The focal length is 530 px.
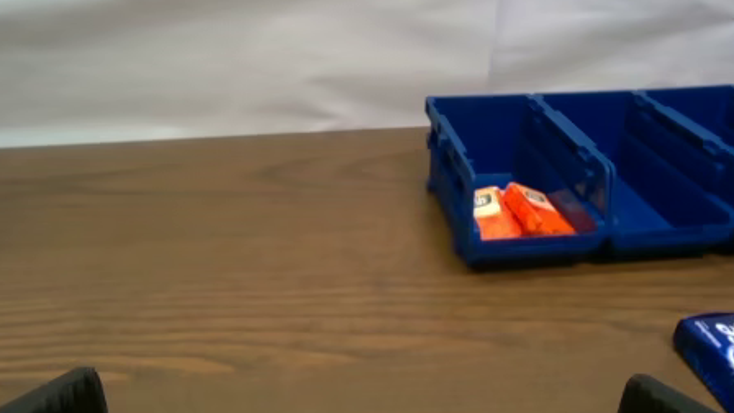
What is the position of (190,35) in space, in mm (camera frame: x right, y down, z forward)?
(-180, -175, 536)

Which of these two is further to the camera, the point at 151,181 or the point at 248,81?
the point at 248,81

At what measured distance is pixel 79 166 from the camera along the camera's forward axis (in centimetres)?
54.3

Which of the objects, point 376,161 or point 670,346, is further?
point 376,161

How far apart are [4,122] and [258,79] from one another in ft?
0.929

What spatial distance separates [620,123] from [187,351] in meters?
0.417

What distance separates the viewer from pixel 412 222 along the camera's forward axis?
457mm

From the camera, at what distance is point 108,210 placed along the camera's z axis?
469mm

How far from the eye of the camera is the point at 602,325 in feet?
1.148

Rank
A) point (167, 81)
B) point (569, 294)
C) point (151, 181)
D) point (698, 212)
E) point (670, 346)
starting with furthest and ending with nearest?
point (167, 81), point (151, 181), point (698, 212), point (569, 294), point (670, 346)

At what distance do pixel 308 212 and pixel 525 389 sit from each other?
239 millimetres

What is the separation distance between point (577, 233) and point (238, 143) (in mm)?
377

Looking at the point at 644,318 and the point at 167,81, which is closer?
the point at 644,318

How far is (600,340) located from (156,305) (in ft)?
0.970

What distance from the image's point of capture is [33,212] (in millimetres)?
465

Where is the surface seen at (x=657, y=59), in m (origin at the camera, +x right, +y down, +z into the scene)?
(0.322, -0.163, 0.597)

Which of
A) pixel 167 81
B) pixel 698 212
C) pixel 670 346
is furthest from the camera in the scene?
pixel 167 81

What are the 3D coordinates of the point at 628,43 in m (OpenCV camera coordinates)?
(0.284, -0.177, 0.584)

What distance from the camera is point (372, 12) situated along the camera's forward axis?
0.539 meters

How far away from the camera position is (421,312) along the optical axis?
0.360 m

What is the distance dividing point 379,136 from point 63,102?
0.346 meters

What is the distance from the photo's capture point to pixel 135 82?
55.5 cm

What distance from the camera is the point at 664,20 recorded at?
0.574 meters
